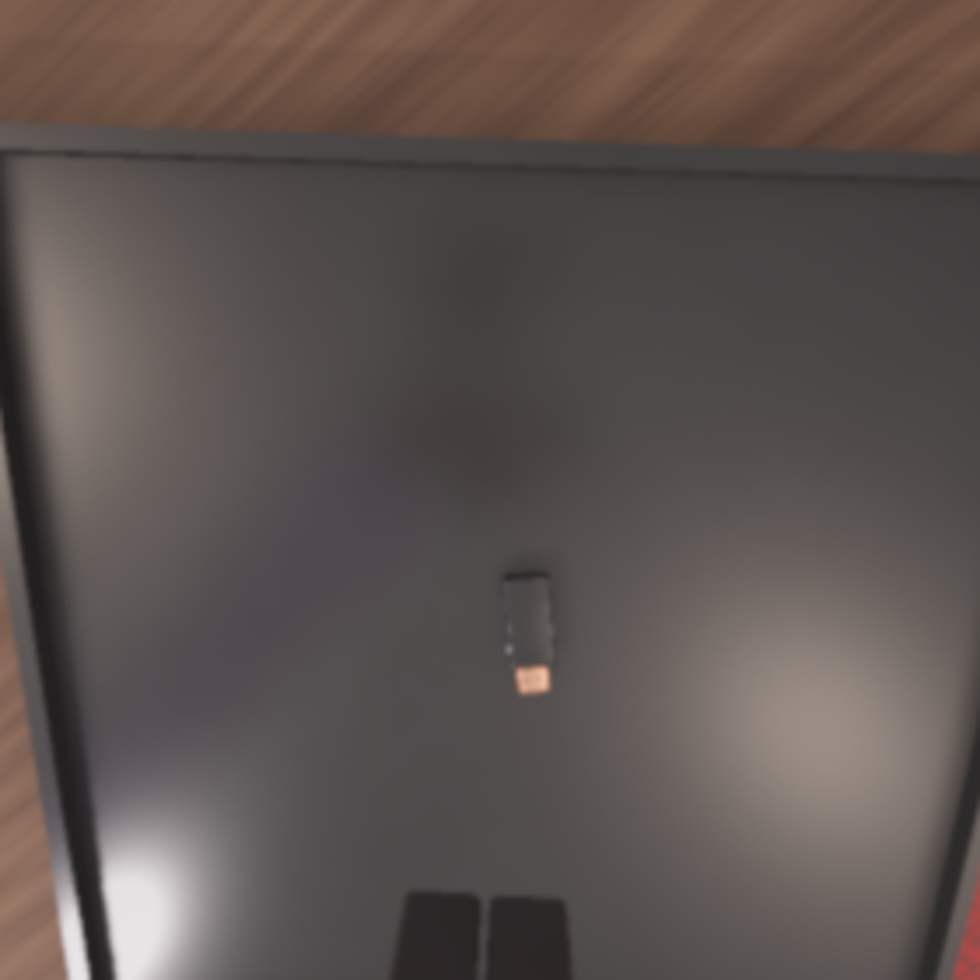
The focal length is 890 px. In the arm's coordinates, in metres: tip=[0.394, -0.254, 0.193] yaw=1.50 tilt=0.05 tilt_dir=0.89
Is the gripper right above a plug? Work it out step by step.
Plug: at (530, 628)
Spot straight below the gripper: (481, 610)
Offset right in the image ≈ 0.013 m
Offset up in the image ≈ -0.002 m
Image right, in the arm's axes = (cos(yaw), sin(yaw)) = (cos(1.50), sin(1.50)) = (0.071, 0.997)
Image up, in the arm's axes = (-sin(yaw), cos(yaw)) = (-0.997, 0.071)
Move = offset right × image right + offset up × image up = 0.013 × (0.071, 0.997) + (-0.002) × (-0.997, 0.071) = (0.003, 0.013) m
Goal = tip + move = (0.394, -0.254) + (0.003, 0.013) = (0.397, -0.241) m
Distance to move = √(0.003² + 0.013²) = 0.013 m
Lined up (within 0.02 m)? 0.013 < 0.02, so yes
